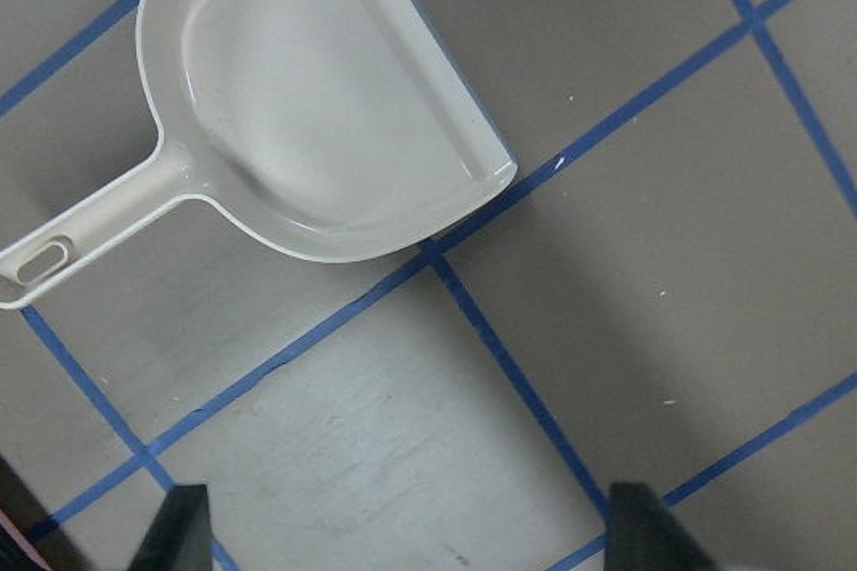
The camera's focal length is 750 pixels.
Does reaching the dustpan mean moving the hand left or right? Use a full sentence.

To line up with the dustpan, the gripper must shift left.

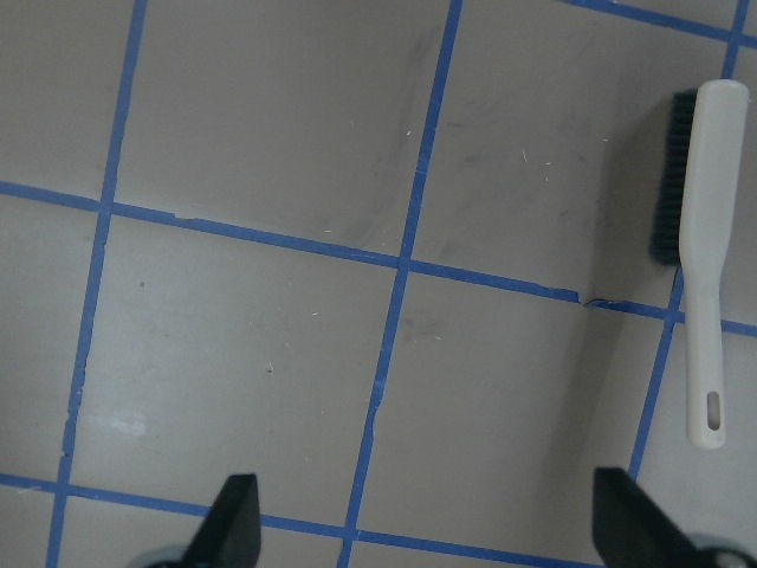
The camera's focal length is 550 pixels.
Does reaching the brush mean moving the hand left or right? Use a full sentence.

To line up with the brush, the gripper must shift right.

